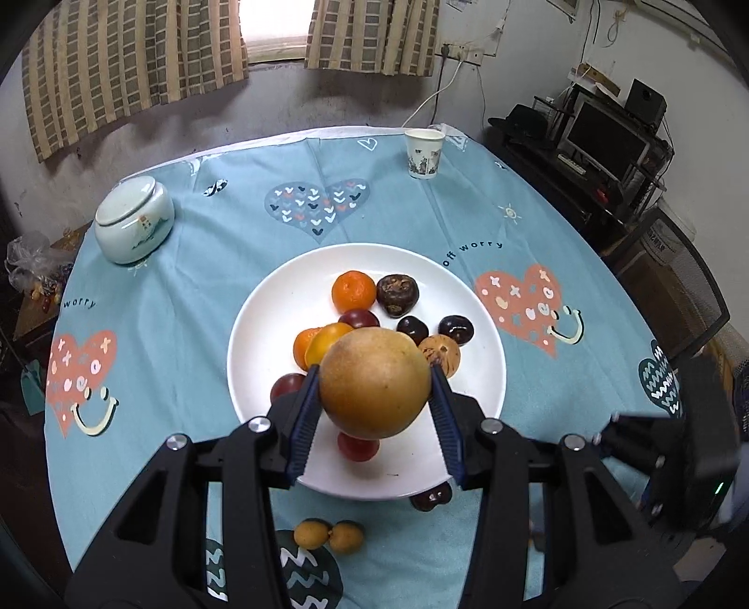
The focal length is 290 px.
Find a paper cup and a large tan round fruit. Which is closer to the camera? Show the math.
Paper cup: at (424, 152), depth ≈ 44.5 cm
Large tan round fruit: at (375, 382), depth ≈ 9.6 cm
Comparison: 9.6 < 44.5
Answer: large tan round fruit
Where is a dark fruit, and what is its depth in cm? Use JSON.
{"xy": [431, 499], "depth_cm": 18.3}
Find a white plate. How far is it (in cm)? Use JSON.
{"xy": [262, 300], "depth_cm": 26.5}
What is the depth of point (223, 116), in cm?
76.3
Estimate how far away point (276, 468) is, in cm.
6.3
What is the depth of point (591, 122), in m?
0.926
